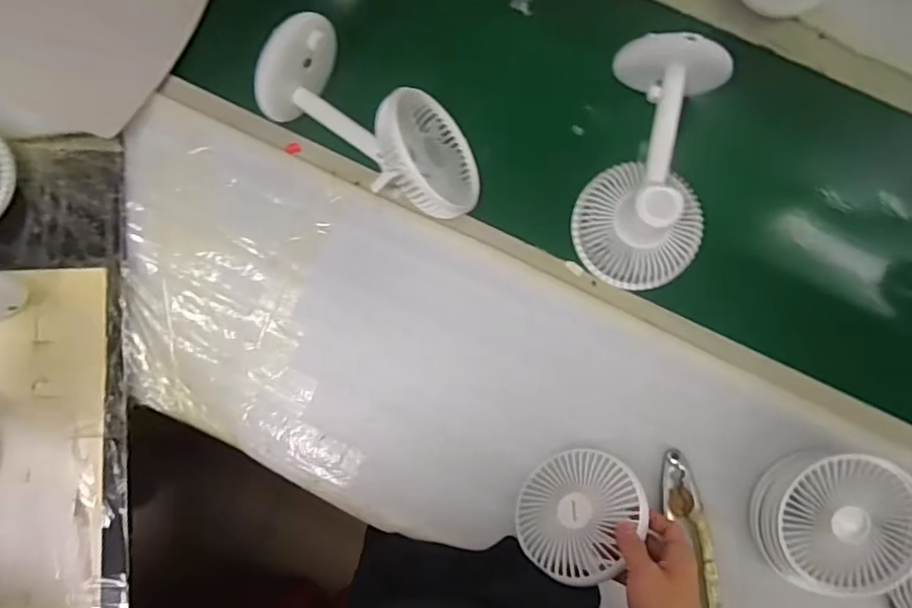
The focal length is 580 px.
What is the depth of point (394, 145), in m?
0.54
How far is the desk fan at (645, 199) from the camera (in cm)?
57.3
